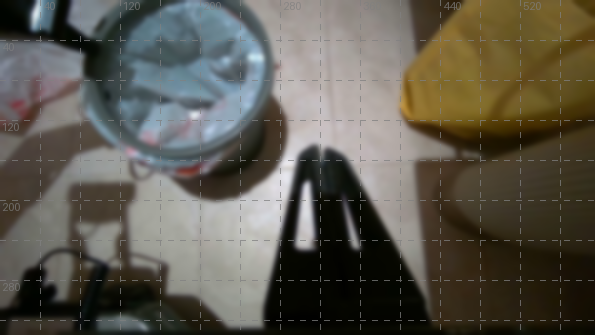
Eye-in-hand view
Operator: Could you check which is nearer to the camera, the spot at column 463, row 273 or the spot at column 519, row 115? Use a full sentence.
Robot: Between the spot at column 463, row 273 and the spot at column 519, row 115, the one more in the foreground is the spot at column 519, row 115.
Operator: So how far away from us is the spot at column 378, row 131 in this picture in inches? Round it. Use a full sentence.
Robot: The spot at column 378, row 131 is at a depth of 27 inches.
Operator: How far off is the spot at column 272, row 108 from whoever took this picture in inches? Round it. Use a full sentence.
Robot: The distance from the camera to the spot at column 272, row 108 is 28 inches.
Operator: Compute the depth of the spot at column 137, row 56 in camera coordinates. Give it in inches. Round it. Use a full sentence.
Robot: The estimated depth of the spot at column 137, row 56 from the camera is 19 inches.
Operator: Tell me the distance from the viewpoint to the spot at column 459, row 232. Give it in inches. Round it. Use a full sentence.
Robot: The spot at column 459, row 232 sits 25 inches from the camera.
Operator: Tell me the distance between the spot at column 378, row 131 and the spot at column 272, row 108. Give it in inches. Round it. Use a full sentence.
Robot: Measured in 3D, the distance from the spot at column 378, row 131 to the spot at column 272, row 108 is 10 inches.
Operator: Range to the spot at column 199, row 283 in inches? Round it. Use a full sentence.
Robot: Seen from the camera, the spot at column 199, row 283 lies at a depth of 25 inches.
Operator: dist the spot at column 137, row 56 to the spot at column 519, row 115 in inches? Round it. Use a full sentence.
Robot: The distance of the spot at column 137, row 56 from the spot at column 519, row 115 is about 25 inches.
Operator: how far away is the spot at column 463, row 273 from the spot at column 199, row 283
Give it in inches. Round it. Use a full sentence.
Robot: The straight-line distance between the spot at column 199, row 283 and the spot at column 463, row 273 is 22 inches.
